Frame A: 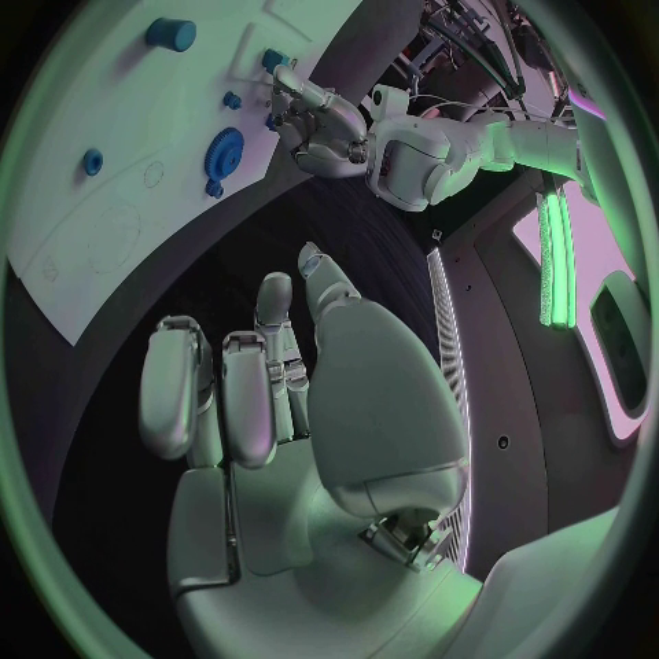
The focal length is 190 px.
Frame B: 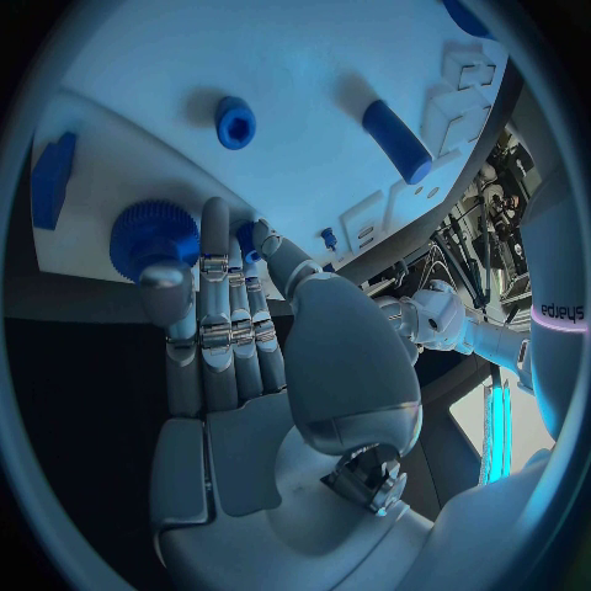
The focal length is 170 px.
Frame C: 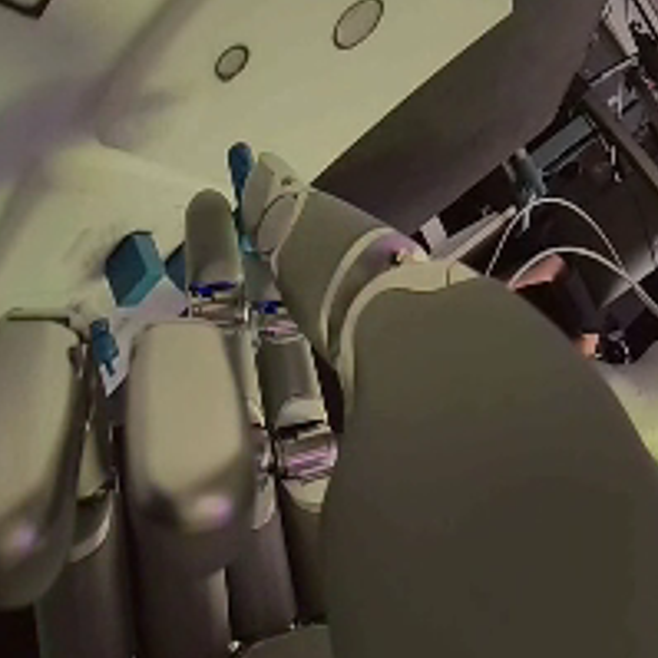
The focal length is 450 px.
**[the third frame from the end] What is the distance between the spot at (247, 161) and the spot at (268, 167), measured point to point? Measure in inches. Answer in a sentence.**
Going straight from the spot at (247, 161) to the spot at (268, 167) covers 3.8 inches.

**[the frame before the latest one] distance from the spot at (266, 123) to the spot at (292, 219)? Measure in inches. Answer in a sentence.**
A straight line from the spot at (266, 123) to the spot at (292, 219) would be 3.1 inches long.

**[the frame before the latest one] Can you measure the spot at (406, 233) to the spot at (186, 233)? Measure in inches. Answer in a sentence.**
Measured point to point, the spot at (406, 233) and the spot at (186, 233) are 16.3 inches apart.

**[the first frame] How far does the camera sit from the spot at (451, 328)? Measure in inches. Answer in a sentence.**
From the lens, the spot at (451, 328) is about 65.3 inches away.

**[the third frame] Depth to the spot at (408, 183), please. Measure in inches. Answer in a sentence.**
Looking through the camera, the spot at (408, 183) is about 16.3 inches away.

